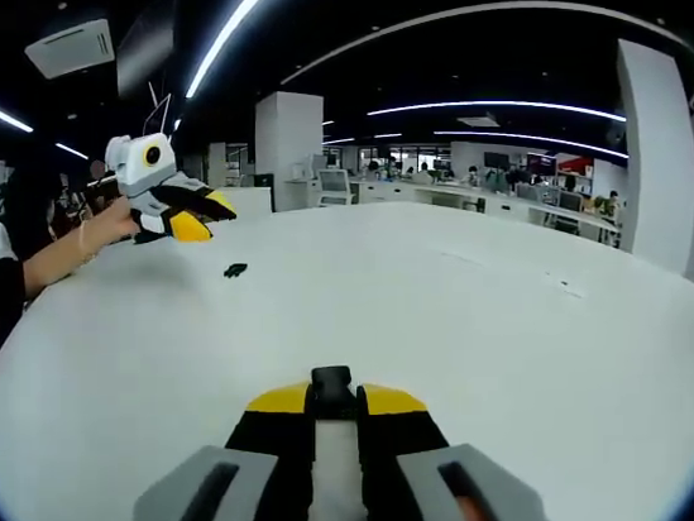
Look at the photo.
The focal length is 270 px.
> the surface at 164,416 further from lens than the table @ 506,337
No
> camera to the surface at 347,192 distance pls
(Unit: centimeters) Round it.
325
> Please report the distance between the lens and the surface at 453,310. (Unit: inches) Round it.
8
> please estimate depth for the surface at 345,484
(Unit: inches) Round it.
3
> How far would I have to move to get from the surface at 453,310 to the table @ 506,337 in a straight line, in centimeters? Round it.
5
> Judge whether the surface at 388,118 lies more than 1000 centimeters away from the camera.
No
